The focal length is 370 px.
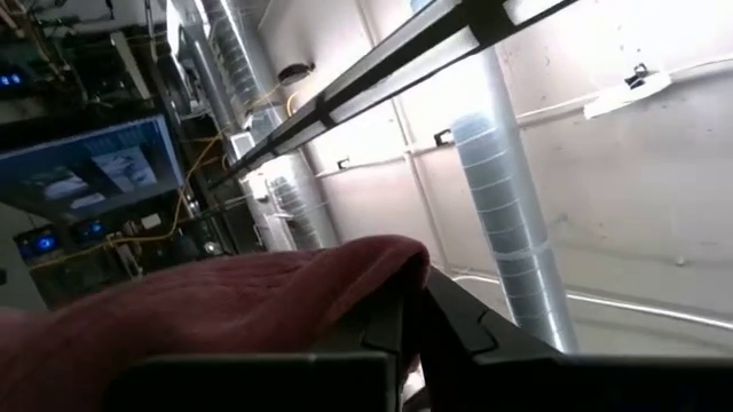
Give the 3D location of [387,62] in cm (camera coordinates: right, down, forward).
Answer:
(7.2, -58.2, 146.0)

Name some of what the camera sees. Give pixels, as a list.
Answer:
- fabric [217, 303]

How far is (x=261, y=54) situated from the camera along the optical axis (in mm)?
4127

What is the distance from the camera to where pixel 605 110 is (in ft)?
4.98

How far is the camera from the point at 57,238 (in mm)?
3265

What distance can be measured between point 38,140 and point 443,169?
7.625 ft

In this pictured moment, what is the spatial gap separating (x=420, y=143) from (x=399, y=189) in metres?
0.57

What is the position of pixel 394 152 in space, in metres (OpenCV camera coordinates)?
(0.211, -0.480, 3.128)

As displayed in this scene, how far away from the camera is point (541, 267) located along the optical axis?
1.82 metres

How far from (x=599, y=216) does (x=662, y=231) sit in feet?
0.88

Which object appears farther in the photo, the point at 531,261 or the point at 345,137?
the point at 345,137

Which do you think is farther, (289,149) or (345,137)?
(345,137)

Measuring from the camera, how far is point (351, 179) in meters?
3.90

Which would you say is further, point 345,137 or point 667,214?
point 345,137

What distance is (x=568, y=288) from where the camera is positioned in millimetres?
2137

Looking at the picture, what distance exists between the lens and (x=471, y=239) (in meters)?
2.75

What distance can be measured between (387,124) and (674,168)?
6.485 ft

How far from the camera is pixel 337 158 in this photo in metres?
3.98
